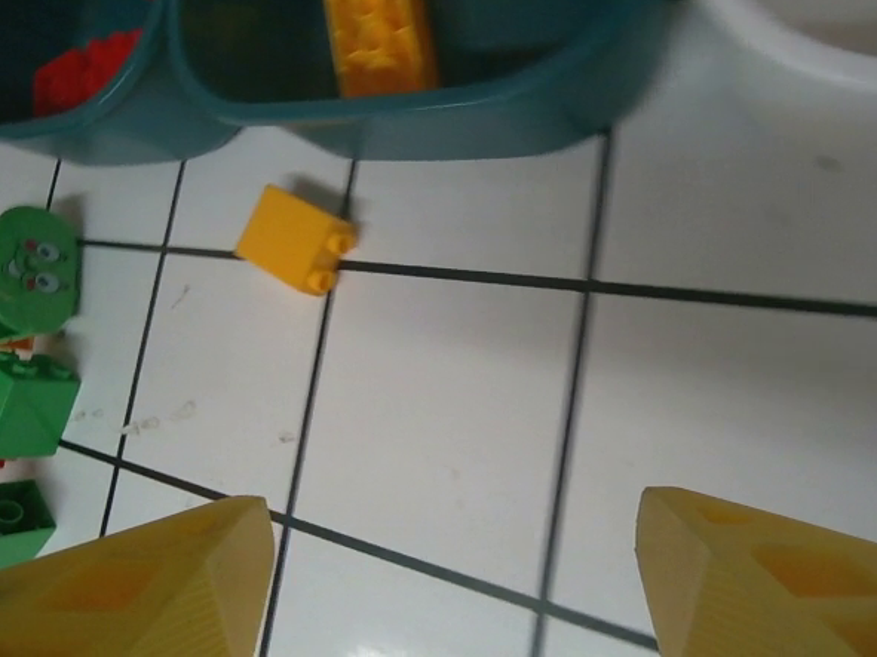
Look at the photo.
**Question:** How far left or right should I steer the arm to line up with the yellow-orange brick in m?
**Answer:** 0.056 meters to the left

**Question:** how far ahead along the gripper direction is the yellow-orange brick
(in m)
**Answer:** 0.142 meters

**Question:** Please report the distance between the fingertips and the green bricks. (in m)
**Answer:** 0.255 meters

